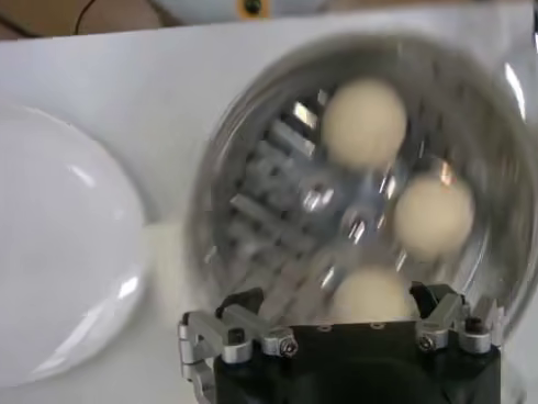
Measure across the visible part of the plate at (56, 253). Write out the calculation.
True span ≈ 30.7 cm
Edges: (55, 119), (55, 373)
Span in pixels = 373 − 119 = 254 px
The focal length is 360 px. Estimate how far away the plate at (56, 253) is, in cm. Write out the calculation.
Distance from the camera = focal length × true span / span in pixels = 360 × 30.7 / 254 = 43.5 cm
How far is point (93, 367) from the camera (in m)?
0.46
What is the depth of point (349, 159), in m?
0.32
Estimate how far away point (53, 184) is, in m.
0.41
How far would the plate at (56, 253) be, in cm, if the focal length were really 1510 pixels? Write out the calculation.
Distance from the camera = focal length × true span / span in pixels = 1510 × 30.7 / 254 = 182.5 cm
